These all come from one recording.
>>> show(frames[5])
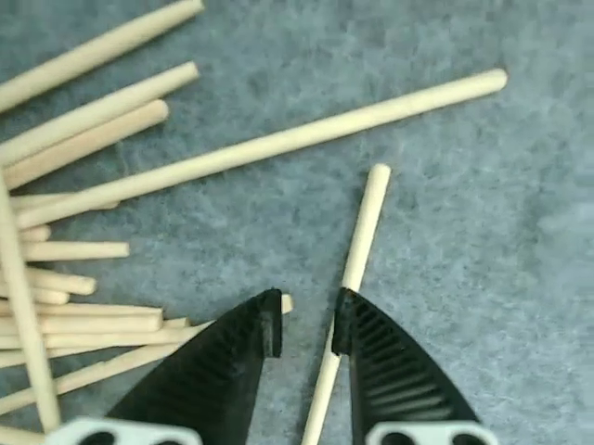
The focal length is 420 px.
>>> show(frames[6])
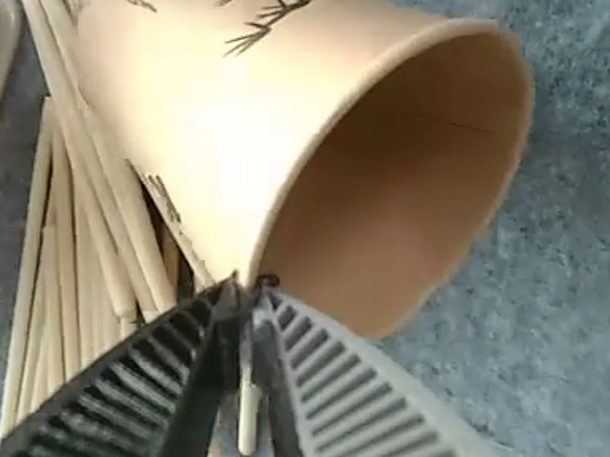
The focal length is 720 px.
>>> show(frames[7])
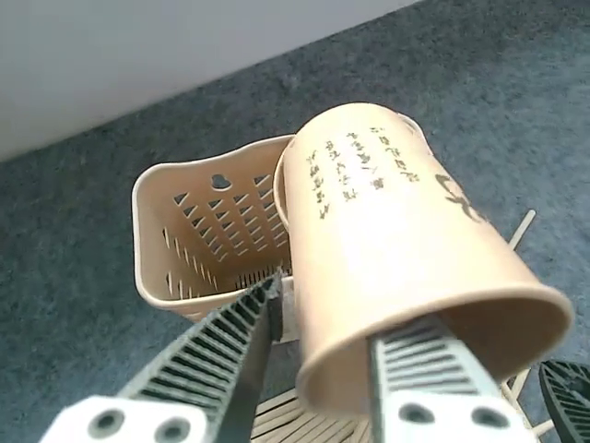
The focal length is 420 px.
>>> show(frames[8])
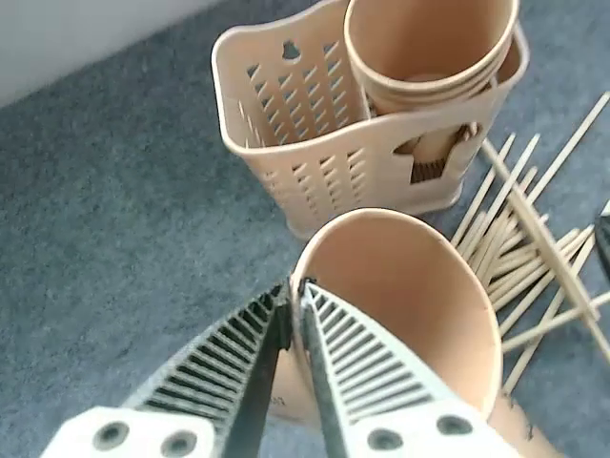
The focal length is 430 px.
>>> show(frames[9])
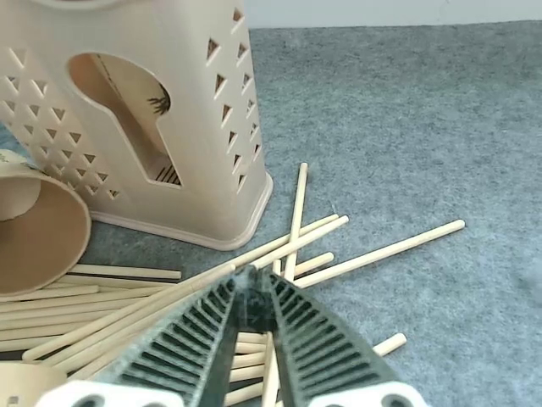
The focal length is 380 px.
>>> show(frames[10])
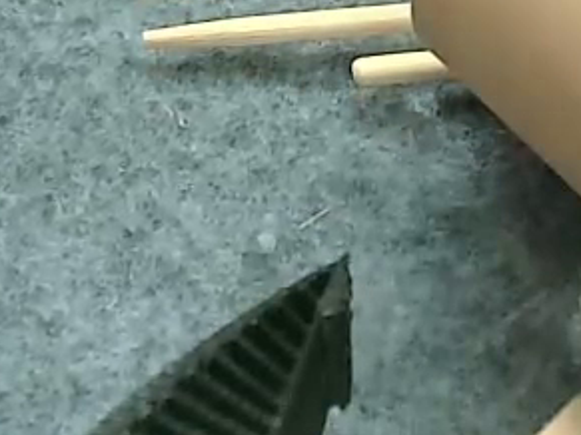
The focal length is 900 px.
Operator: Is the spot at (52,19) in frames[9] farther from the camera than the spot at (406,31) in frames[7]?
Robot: No.
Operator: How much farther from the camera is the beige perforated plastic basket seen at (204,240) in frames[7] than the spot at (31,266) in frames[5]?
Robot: 15.5 centimetres.
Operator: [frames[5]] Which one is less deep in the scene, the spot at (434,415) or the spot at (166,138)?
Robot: The spot at (434,415).
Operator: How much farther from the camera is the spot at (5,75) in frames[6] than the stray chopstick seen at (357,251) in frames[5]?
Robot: 13.0 centimetres.
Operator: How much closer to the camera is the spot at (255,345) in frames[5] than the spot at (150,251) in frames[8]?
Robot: 27.3 centimetres.
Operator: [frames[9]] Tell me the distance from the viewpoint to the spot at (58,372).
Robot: About 16.2 centimetres.
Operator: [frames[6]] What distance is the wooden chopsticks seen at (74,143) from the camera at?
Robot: About 23.4 centimetres.
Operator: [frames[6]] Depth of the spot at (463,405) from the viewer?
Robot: About 20.4 centimetres.
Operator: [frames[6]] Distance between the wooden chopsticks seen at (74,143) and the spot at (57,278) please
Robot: About 4.7 centimetres.
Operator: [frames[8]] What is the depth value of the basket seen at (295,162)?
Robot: About 22.6 centimetres.
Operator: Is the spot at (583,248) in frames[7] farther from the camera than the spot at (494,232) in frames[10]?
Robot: Yes.
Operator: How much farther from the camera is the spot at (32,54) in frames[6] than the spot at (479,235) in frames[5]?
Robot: 12.7 centimetres.
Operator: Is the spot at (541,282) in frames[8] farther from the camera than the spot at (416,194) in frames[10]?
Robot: Yes.
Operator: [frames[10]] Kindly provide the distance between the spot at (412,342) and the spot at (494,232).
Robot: About 2.5 centimetres.
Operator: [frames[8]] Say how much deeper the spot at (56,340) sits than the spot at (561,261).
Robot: About 7.3 centimetres.
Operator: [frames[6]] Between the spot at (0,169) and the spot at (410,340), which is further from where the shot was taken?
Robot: The spot at (0,169).
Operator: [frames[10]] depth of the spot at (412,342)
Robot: About 16.2 centimetres.
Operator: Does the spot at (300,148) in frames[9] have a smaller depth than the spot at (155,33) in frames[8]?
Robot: Yes.
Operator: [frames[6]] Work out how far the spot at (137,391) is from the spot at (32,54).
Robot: About 19.1 centimetres.
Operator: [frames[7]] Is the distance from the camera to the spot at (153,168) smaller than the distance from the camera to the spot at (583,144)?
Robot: Yes.
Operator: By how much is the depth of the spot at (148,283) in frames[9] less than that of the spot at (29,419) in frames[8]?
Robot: 12.4 centimetres.
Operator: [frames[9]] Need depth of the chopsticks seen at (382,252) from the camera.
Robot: About 22.7 centimetres.
